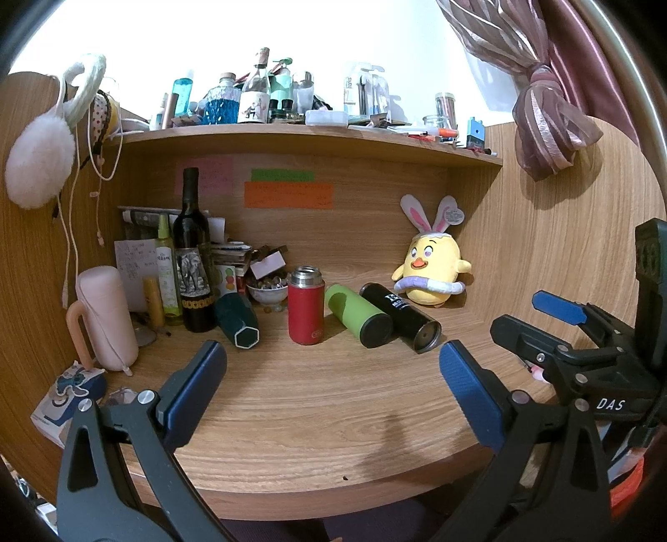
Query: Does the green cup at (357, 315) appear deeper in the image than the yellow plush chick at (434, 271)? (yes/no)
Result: no
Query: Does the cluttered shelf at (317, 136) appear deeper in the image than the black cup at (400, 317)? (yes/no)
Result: no
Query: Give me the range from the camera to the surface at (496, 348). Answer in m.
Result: It's 0.413 meters away.
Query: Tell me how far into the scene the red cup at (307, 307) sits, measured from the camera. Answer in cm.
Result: It's 40.9 centimeters away.
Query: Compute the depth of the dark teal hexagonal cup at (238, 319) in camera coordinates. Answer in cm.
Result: The camera is 39.0 centimeters from the dark teal hexagonal cup at (238, 319).
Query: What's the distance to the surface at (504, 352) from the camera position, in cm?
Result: 39.6 centimeters, roughly.
